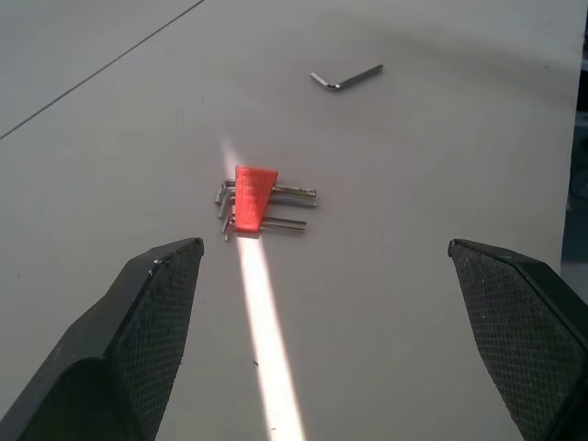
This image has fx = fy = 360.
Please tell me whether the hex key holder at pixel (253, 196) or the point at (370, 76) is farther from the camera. The point at (370, 76), I'd say.
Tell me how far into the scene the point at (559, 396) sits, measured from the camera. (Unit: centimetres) The camera is 6.1 centimetres from the point at (559, 396).
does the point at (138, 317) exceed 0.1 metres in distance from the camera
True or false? false
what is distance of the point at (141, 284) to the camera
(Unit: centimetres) Roughly 6.9 centimetres from the viewpoint.
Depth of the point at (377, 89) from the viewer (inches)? Around 12.6 inches.
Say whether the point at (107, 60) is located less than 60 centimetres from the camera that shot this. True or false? true
